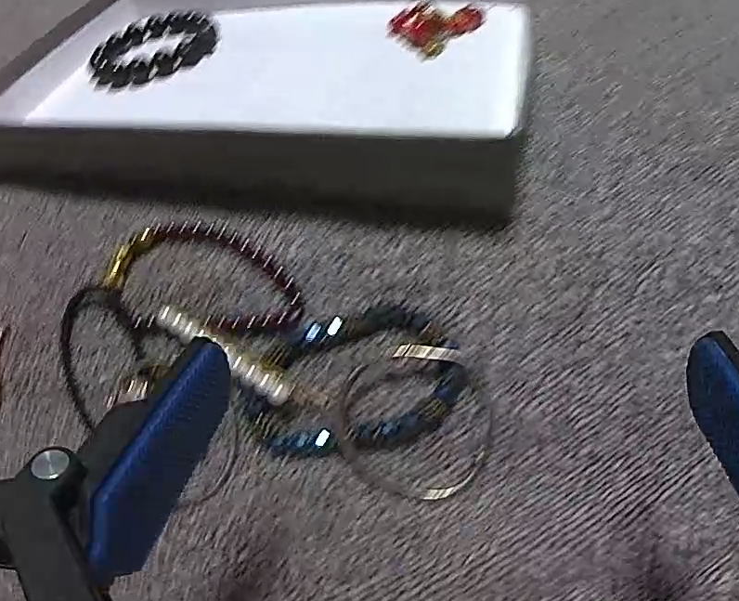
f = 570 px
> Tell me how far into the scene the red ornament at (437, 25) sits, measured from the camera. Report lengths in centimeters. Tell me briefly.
Around 27.5 centimetres.
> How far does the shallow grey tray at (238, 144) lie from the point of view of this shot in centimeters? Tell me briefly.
Looks like 18.8 centimetres.
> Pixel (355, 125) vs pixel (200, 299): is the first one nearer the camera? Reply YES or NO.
NO
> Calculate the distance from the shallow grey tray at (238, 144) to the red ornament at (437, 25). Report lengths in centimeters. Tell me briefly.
~15.0 centimetres
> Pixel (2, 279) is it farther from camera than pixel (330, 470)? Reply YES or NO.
YES
